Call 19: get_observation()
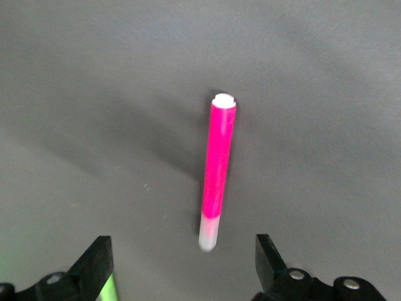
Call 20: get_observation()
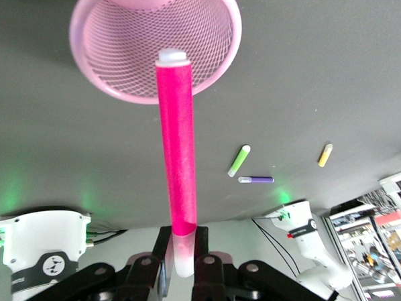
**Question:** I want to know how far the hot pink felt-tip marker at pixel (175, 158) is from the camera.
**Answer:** 11.5 cm

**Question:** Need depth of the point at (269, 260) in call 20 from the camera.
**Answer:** 126.9 cm

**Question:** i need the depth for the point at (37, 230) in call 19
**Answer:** 27.0 cm

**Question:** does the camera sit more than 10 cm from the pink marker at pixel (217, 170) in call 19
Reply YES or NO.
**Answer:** YES

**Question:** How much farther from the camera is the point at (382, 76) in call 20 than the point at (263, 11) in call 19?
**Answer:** 26.0 cm

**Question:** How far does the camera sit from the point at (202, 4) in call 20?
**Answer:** 17.9 cm

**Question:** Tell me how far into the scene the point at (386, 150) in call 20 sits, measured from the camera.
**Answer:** 80.2 cm

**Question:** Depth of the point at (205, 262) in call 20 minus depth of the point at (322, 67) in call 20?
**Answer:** -23.2 cm

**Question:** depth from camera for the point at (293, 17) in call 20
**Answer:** 26.4 cm

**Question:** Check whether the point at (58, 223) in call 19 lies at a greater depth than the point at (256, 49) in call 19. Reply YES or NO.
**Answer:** YES

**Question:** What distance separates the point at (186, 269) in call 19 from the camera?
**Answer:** 25.4 cm

